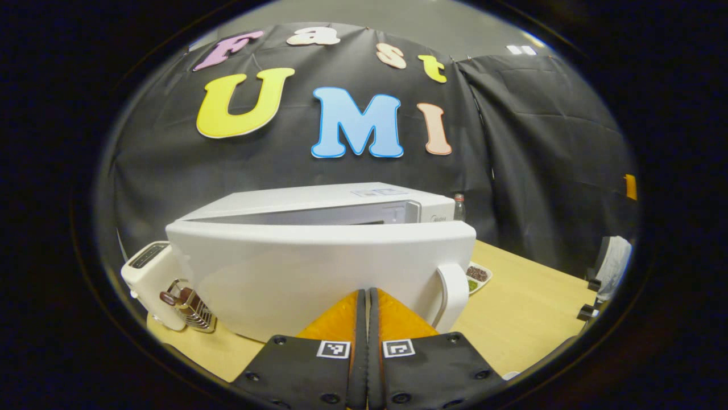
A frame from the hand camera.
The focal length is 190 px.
camera to the door handle near [455, 293] distance pls
In cm, please. Tell me briefly. About 11.8 centimetres.
Length of the straight line joining the door handle near [455, 293] and point [410, 146] in cm? Tell me briefly. Around 72.6 centimetres, point to point.
Along the viewing direction, how far away is point [323, 265] in cm? Tell me briefly. 13.0 centimetres, roughly.
Quick one: depth of point [268, 233] in cm? Tell me briefly. I'd estimate 12.6 centimetres.
Q: distance between point [421, 139] and point [376, 160] in cm? Tell me briefly. Looks like 27.0 centimetres.
